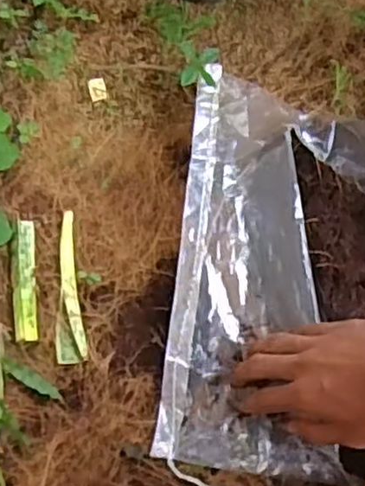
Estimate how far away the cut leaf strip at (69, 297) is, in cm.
59.5
